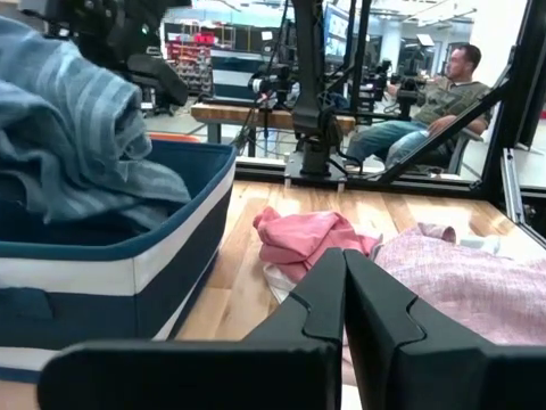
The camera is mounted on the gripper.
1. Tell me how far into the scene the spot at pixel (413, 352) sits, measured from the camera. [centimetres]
5.3cm.
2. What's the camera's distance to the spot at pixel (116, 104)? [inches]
11.1in.
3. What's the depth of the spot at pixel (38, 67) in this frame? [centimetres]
27.6cm.
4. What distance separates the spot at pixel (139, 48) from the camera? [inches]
14.8in.
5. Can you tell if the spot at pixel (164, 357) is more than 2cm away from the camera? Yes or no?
Yes.
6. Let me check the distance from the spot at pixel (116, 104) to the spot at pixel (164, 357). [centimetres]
28.1cm.
